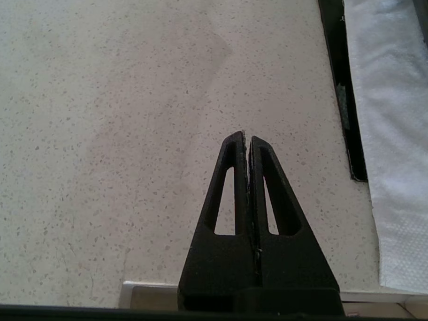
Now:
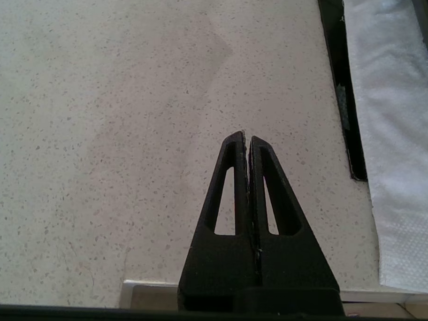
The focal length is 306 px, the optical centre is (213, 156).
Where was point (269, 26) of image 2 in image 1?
[269, 25]
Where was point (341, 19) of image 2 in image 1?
[342, 18]
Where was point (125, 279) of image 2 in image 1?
[124, 281]
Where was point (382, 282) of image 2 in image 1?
[382, 283]
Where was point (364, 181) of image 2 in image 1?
[364, 182]
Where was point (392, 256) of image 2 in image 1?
[392, 258]
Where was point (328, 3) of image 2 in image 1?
[329, 3]
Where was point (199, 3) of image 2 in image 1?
[199, 2]
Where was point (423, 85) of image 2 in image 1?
[424, 85]
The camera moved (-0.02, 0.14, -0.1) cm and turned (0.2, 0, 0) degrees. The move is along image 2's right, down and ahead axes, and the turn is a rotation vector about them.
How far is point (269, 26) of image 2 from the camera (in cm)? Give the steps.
In image 1: (269, 25)
Lens distortion: small
Without the rotation = (269, 25) rotated by (-0.2, 0, 0) degrees = (269, 26)
Parallax in x = 269 − 269 = 0 px, too small to triangulate
Depth ≈ 41.1 cm
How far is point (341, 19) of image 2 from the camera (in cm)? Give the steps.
In image 1: (342, 18)
Lens distortion: small
Without the rotation = (342, 18) rotated by (-0.2, 0, 0) degrees = (342, 19)
Parallax in x = 342 − 341 = 1 px, too small to triangulate
Depth ≈ 41.3 cm
